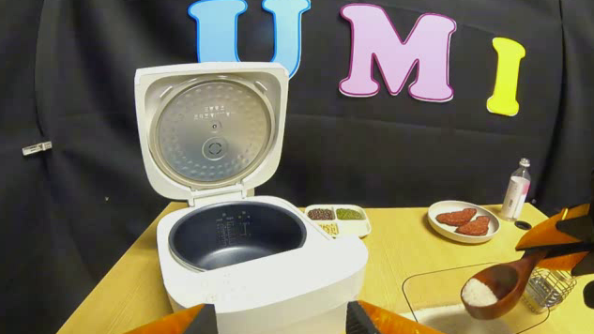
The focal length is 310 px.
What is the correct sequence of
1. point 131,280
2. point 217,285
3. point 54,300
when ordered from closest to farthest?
1. point 217,285
2. point 131,280
3. point 54,300

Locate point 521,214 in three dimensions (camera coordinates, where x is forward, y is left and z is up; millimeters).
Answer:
(771, -739, -169)

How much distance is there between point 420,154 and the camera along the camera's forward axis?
85.4 centimetres

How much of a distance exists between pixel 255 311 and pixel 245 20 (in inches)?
30.16

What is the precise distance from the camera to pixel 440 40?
0.740 meters

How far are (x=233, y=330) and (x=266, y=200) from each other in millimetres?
310

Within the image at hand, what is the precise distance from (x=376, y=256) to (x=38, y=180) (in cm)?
96.2

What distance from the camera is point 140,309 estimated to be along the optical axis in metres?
0.416

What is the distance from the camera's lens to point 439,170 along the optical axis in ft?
2.863

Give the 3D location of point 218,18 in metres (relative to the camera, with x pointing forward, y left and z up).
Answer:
(0.702, 0.206, 0.460)

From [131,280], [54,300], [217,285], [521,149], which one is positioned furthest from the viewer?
[521,149]

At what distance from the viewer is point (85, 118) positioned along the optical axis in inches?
28.86

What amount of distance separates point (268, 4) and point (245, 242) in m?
0.681

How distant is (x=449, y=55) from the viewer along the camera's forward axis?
0.760m

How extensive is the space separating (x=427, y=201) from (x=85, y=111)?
3.665ft

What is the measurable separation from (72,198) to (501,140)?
143.7 cm

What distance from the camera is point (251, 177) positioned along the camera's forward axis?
545 millimetres

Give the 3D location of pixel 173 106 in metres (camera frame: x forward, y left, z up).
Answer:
(0.416, 0.185, 0.105)

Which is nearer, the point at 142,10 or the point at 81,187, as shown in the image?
the point at 142,10

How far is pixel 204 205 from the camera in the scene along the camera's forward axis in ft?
1.670

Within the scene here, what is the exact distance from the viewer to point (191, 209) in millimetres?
490

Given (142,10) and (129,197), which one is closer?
(142,10)
